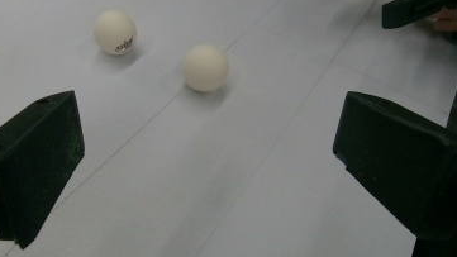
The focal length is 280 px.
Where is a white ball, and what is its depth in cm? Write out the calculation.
Pixel: (115, 29)
Opposite edges: (115, 10), (115, 53)
Apparent size = 53 − 10 = 43 px
Actual size ≈ 3.8 cm
Depth = focal length × actual size ÷ apparent size = 280 × 3.8 ÷ 43 = 24.7 cm
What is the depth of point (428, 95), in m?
0.257
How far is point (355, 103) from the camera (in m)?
0.083
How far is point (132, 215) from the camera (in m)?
0.180
